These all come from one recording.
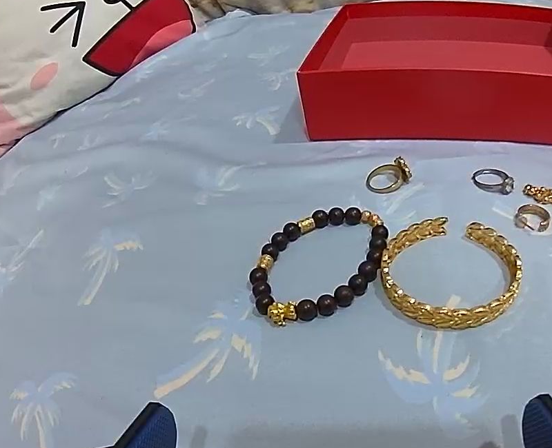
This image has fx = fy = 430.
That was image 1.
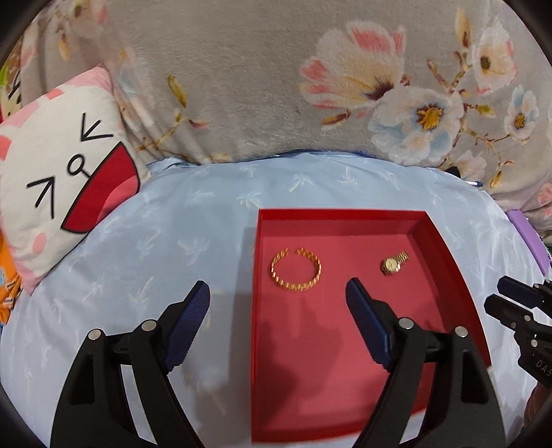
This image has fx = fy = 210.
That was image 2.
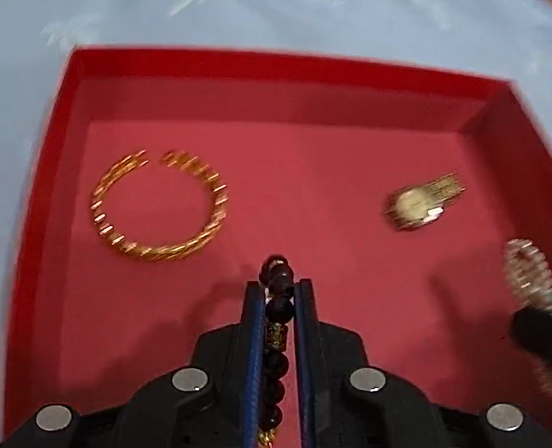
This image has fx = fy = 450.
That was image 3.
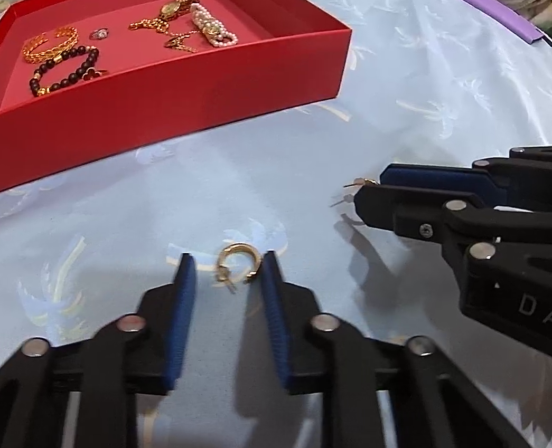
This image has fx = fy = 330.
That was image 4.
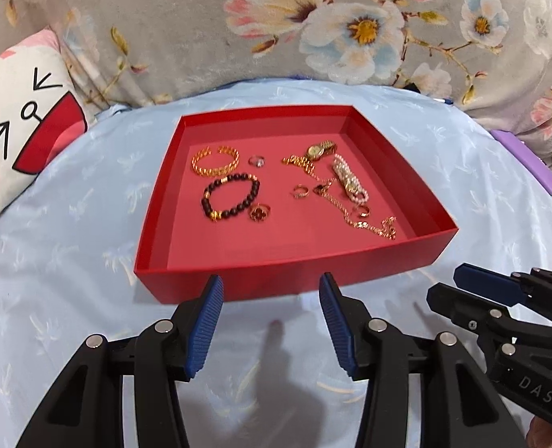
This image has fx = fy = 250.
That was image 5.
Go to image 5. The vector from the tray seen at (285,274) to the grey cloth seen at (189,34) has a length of forty-five centimetres.
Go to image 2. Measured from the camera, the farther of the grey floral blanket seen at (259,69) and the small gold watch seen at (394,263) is the grey floral blanket.
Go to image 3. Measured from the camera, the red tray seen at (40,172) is fourteen centimetres away.
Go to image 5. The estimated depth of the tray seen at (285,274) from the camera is sixteen centimetres.
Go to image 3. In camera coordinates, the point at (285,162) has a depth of twenty-two centimetres.
